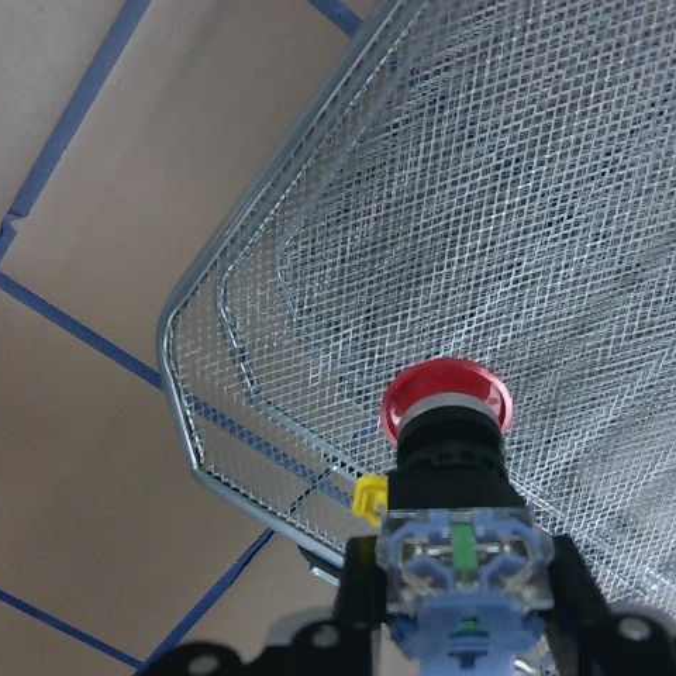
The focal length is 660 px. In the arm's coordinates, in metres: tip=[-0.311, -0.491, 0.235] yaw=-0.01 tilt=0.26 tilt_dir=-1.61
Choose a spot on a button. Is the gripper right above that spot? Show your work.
Button: pixel (451, 466)
Where the gripper would land: (459, 573)
Offset right in the image ≈ -0.001 m
Offset up in the image ≈ 0.020 m
Image right, in the arm's axes = (cos(yaw), sin(yaw)) = (cos(-0.01), sin(-0.01)) = (1.000, -0.010)
Image up, in the arm's axes = (-sin(yaw), cos(yaw)) = (0.010, 1.000)
Move = offset right × image right + offset up × image up = -0.001 × (1.000, -0.010) + 0.020 × (0.010, 1.000) = (-0.001, 0.020) m
New position = tip + move = (-0.311, -0.491) + (-0.001, 0.020) = (-0.312, -0.471) m
Distance to move = √((-0.001)² + 0.020²) = 0.02002 m
Lined up (within 0.02 m)? 0.02002 ≥ 0.02, so no
